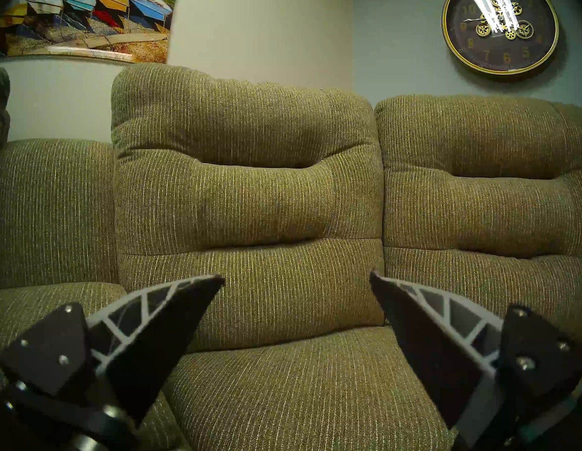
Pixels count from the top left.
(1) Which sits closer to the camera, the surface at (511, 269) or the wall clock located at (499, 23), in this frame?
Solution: The surface at (511, 269).
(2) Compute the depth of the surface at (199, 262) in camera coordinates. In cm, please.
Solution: 49.8 centimetres.
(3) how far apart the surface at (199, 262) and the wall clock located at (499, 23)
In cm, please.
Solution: 149.5 centimetres.
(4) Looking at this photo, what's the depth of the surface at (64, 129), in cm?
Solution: 64.1 centimetres.
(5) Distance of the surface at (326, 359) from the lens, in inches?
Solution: 16.9 inches.
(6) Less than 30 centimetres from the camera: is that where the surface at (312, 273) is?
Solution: No.
